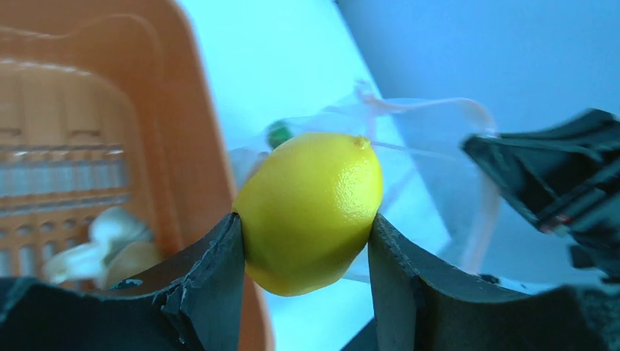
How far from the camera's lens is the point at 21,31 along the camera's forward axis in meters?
0.304

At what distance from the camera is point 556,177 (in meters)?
0.252

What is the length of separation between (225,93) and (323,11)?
0.419 m

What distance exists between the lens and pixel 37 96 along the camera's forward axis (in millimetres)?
334

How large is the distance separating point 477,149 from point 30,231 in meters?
0.389

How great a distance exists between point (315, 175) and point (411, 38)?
0.773m

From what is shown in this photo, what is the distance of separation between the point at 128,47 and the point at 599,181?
43.6 centimetres

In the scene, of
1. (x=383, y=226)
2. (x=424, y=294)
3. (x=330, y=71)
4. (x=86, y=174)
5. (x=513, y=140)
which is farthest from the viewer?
(x=330, y=71)

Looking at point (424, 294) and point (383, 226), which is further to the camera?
point (383, 226)

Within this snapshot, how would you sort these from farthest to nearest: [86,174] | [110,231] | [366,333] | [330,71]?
[330,71] → [366,333] → [86,174] → [110,231]

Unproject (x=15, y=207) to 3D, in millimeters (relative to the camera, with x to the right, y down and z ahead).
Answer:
(-265, 29, 292)

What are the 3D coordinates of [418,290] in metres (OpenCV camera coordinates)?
(0.024, 0.026, 0.072)

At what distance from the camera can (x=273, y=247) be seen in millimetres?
127

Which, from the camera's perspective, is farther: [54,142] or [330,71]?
[330,71]

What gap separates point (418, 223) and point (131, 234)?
583 millimetres

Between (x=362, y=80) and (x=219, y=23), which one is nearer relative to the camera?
(x=219, y=23)

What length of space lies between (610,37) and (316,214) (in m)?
0.746

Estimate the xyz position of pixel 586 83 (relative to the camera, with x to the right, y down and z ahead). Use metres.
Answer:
(0.523, -0.173, 0.609)

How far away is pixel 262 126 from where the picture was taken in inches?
20.93

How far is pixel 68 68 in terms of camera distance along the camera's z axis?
0.356 metres

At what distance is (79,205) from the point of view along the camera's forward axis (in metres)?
0.321

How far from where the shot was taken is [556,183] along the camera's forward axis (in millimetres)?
253

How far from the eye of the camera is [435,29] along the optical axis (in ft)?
2.453
